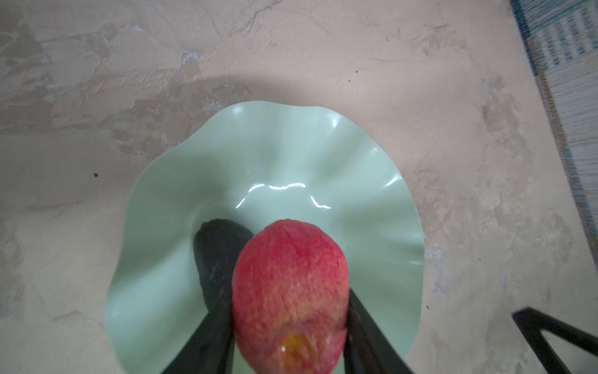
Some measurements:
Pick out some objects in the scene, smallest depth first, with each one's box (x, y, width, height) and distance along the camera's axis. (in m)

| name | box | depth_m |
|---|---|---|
| dark green avocado | [193, 219, 61, 91] | 0.156 |
| light green bowl | [106, 102, 318, 272] | 0.185 |

